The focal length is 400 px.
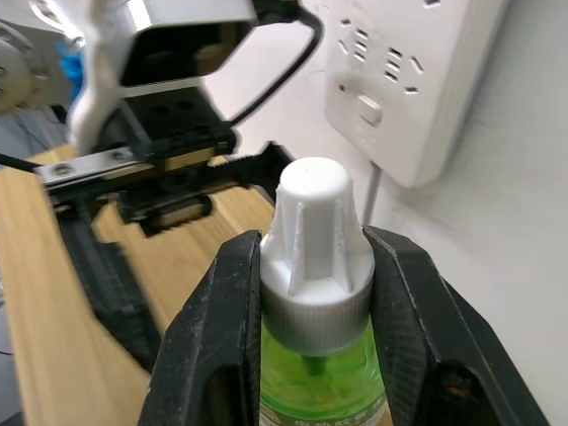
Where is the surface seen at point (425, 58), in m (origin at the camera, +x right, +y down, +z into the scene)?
(0.064, -0.070, 0.176)

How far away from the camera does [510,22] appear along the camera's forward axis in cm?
16.4

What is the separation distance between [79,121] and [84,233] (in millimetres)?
49

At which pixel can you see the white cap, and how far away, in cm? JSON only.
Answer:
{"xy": [314, 233], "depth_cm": 7.8}

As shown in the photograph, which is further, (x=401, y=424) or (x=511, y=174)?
(x=511, y=174)

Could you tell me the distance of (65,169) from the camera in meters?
0.14

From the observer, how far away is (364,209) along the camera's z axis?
31.8cm

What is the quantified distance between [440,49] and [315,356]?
0.481 ft

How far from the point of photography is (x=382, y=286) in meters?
0.08

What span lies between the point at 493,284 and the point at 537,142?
9.9cm

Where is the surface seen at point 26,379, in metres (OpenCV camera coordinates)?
(-0.202, 0.131, 0.310)

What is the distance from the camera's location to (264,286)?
84mm

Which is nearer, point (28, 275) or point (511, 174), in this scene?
point (511, 174)

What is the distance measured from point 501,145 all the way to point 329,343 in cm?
15.8

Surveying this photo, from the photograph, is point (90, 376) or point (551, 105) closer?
point (551, 105)

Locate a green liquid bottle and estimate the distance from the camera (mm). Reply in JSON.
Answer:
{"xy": [321, 364], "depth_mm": 91}

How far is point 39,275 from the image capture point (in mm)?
385

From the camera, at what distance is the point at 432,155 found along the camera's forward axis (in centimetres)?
22.0

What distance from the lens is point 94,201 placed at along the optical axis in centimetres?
14.2
